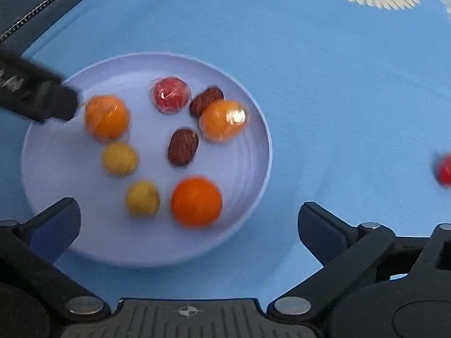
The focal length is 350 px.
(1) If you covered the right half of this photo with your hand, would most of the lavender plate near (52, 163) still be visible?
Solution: yes
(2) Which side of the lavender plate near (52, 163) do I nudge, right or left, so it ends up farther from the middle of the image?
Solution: right
